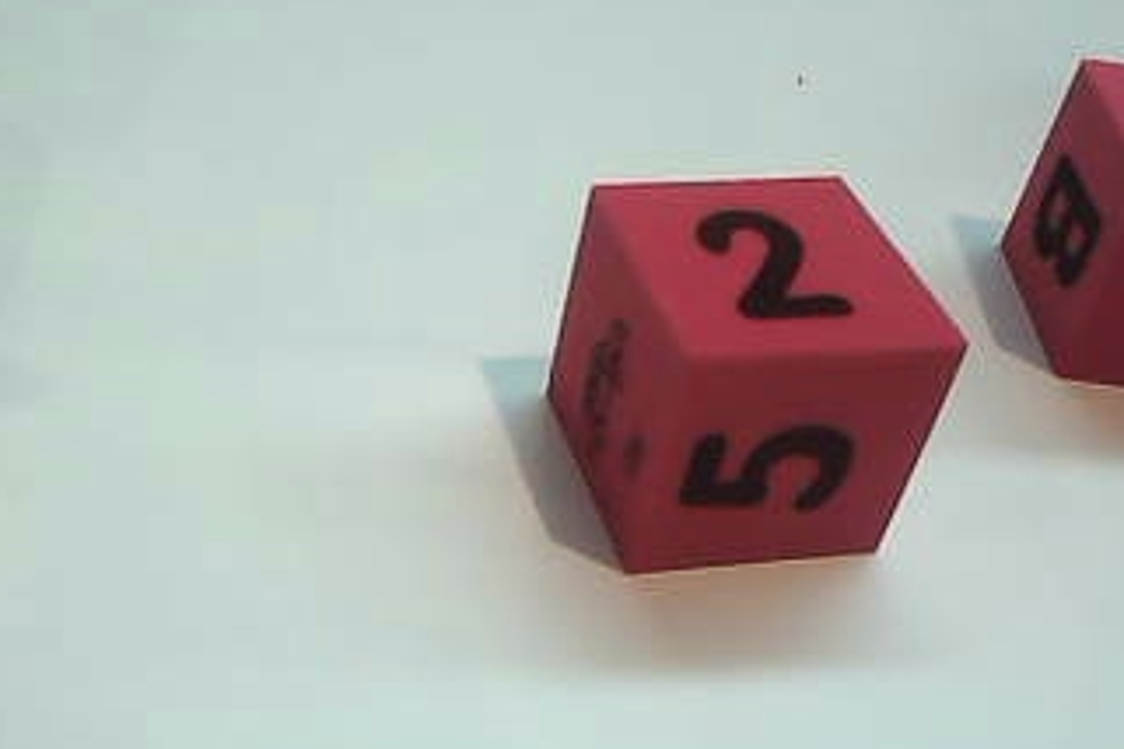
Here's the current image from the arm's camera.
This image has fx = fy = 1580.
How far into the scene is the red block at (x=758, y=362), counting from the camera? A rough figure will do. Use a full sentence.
In this image, the depth of the red block at (x=758, y=362) is roughly 10 inches.
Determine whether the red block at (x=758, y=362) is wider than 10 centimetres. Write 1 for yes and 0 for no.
0
